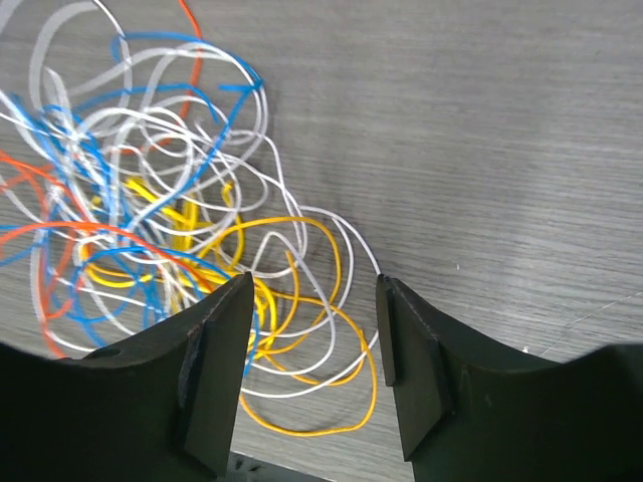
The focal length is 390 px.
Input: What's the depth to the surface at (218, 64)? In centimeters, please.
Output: approximately 22.0 centimeters
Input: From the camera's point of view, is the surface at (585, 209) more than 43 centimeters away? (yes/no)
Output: no
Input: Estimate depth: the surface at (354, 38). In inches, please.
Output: approximately 8.0 inches
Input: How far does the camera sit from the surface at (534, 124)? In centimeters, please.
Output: approximately 18.7 centimeters
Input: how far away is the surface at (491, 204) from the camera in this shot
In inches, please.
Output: approximately 7.6 inches
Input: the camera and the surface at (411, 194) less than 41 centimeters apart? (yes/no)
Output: yes
